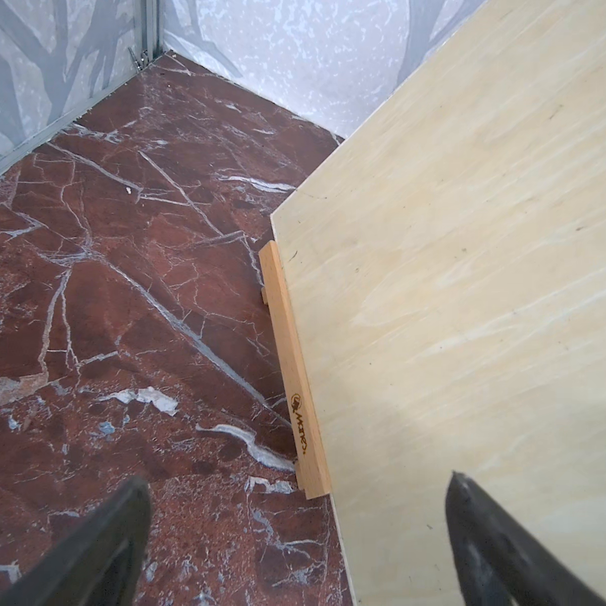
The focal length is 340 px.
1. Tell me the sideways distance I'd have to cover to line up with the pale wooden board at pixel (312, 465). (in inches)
right by 0.5 inches
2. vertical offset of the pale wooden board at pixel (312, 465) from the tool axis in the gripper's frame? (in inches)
down by 4.1 inches
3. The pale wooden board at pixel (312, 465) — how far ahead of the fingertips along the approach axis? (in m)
0.092 meters
